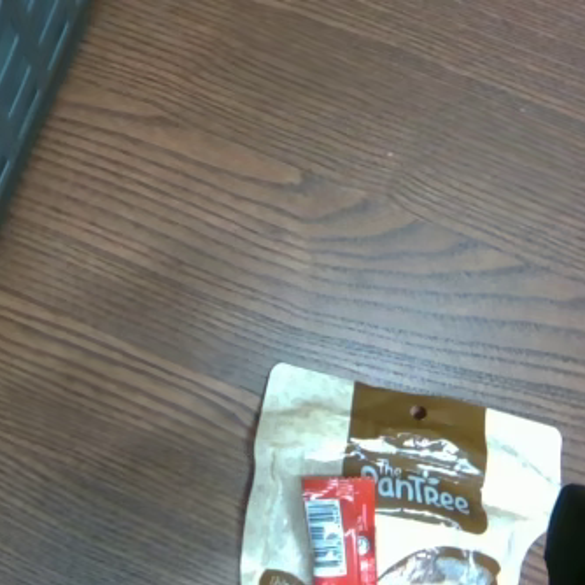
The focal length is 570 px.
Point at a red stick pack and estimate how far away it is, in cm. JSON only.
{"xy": [337, 496], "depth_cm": 26.1}
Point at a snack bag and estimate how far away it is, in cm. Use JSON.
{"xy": [463, 463], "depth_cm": 27.7}
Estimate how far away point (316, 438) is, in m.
0.279
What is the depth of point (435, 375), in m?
0.299
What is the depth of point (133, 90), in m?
0.313
